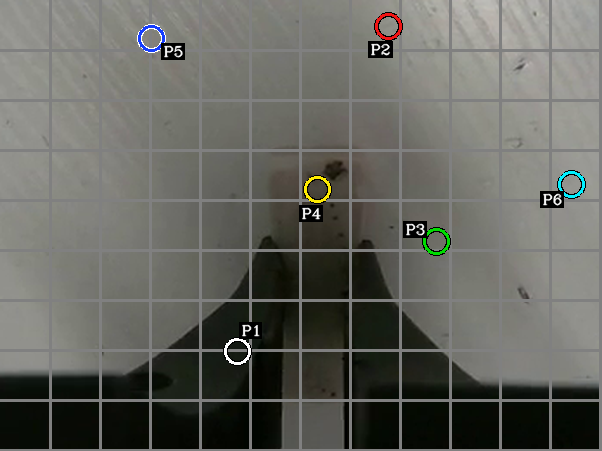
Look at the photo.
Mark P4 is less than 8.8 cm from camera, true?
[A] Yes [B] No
B

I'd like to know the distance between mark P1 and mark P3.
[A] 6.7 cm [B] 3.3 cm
A

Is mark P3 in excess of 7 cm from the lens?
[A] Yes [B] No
A

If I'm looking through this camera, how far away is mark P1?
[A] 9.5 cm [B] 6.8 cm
A

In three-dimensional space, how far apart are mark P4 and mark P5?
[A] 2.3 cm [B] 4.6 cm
B

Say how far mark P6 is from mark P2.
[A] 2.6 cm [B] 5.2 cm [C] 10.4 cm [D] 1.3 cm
B

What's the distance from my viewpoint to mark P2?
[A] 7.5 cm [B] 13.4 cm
B

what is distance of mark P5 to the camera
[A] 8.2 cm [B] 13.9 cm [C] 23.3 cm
B

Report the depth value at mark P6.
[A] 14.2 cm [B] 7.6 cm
A

